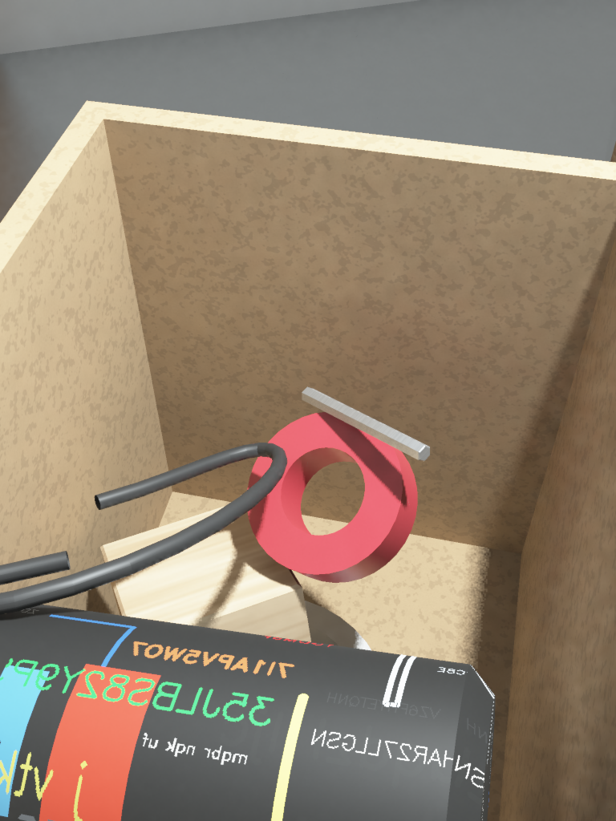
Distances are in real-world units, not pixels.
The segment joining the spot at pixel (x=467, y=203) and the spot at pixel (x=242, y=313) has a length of 0.107 m.
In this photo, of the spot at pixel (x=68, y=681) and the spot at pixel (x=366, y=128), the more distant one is the spot at pixel (x=366, y=128).
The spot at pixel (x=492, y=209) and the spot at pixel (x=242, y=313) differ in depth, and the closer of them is the spot at pixel (x=492, y=209).
